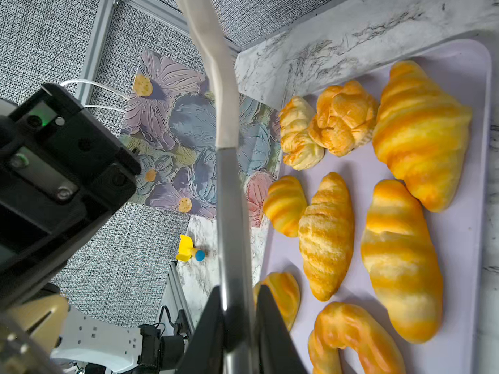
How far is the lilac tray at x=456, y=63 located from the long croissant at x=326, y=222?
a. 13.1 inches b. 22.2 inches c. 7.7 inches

c. 7.7 inches

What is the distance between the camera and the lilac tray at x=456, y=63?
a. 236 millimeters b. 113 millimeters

a. 236 millimeters

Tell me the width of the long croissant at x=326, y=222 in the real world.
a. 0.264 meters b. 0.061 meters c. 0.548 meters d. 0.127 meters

b. 0.061 meters

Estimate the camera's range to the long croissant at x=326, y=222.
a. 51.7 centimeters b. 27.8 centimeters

b. 27.8 centimeters

